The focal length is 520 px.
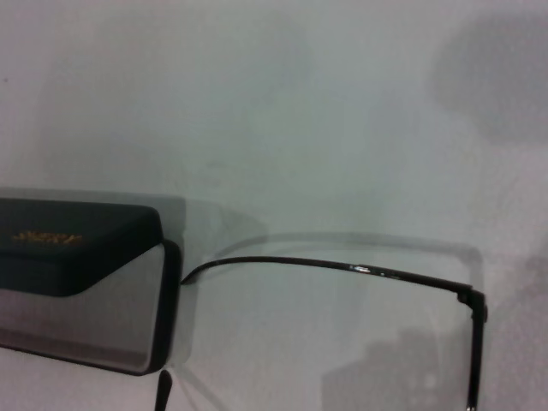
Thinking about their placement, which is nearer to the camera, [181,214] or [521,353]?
[521,353]

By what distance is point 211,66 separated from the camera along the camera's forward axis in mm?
286

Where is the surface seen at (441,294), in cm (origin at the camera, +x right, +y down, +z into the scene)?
(7.0, 3.8, 22.6)

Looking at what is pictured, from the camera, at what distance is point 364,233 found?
0.794 feet

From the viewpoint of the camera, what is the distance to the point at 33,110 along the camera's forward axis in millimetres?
330

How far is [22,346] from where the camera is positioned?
0.937 feet

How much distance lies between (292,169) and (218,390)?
11.5 cm

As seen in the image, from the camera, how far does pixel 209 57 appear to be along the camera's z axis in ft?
0.943

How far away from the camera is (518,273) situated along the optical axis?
0.216 m

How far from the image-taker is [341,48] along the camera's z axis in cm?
25.8

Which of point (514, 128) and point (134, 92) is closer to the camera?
point (514, 128)

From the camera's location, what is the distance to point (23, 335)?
287 millimetres

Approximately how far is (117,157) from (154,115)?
33 mm

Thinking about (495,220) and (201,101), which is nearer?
(495,220)

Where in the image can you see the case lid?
(78,244)

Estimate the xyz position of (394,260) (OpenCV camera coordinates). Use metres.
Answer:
(0.052, 0.024, 0.235)

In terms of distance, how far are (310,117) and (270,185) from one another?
39mm
